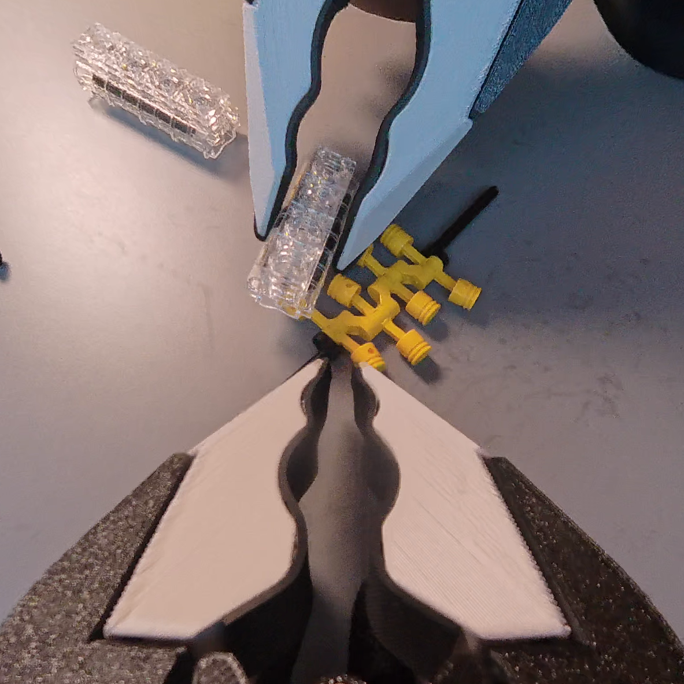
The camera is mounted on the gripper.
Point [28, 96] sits 8.7 inches from the camera.
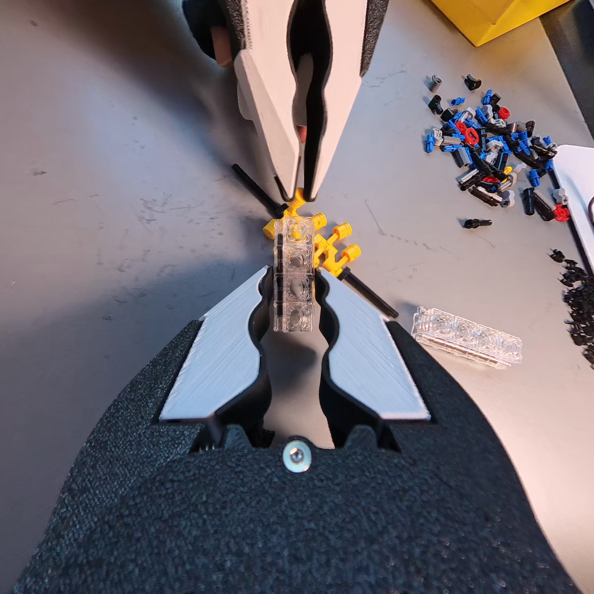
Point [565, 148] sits 9.7 inches from the camera.
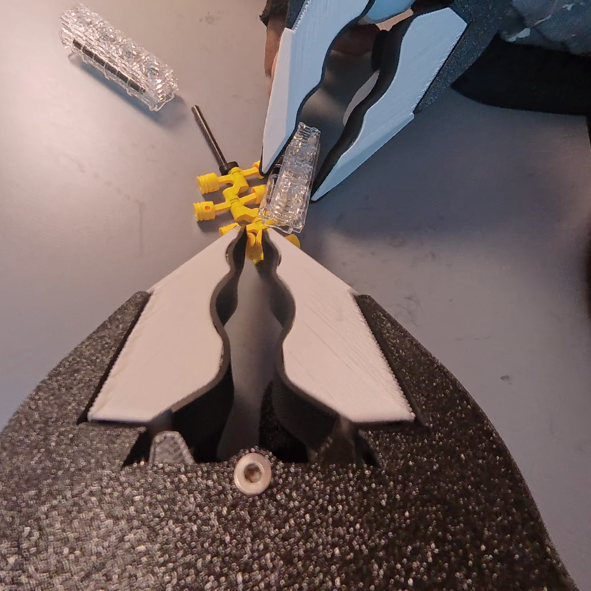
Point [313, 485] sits 2.1 inches from the camera.
